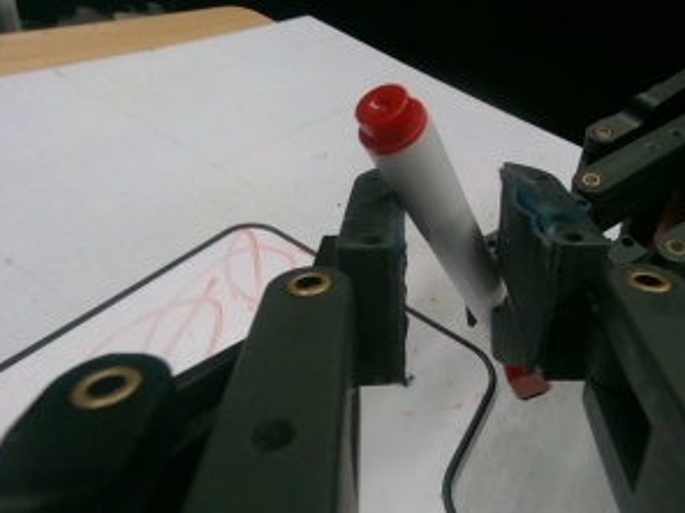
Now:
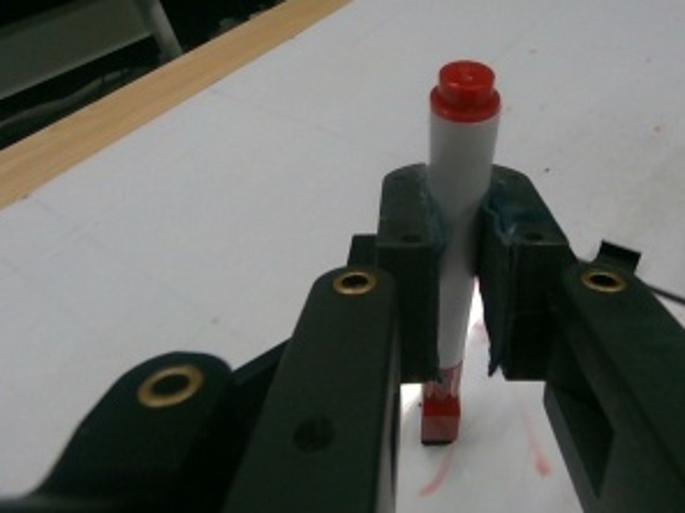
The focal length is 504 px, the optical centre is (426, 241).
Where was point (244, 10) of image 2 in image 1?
[110, 6]
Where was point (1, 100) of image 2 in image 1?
out of view
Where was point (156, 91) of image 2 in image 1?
out of view
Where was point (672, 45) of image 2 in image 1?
[463, 142]
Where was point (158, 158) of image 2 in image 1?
out of view
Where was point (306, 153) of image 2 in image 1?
[138, 148]
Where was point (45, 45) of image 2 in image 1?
out of view
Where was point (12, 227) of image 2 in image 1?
out of view
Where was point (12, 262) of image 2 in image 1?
out of view
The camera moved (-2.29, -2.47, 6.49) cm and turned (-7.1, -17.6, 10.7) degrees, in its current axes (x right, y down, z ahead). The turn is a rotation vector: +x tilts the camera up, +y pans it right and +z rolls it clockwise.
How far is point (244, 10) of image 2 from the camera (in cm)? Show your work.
Match in image 1: (110, 6)
Lens distortion: small
Corrected for the turn = (110, 6) rotated by (7.1, 17.6, -10.7) degrees = (246, 11)
Disparity in x = 246 − 244 = 2 px, too small to triangulate
Estimated depth ≈ 202.8 cm
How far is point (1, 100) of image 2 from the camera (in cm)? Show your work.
Match in image 1: out of view, so can't triangulate
Estimated depth ≈ 130.0 cm
